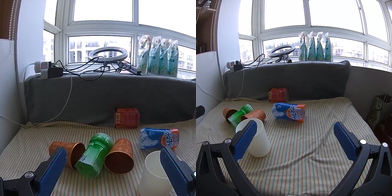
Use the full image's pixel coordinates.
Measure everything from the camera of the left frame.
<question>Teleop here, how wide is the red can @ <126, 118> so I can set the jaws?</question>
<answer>95 mm</answer>
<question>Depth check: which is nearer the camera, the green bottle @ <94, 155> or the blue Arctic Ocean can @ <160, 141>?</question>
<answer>the green bottle</answer>
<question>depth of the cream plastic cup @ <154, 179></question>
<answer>189 mm</answer>
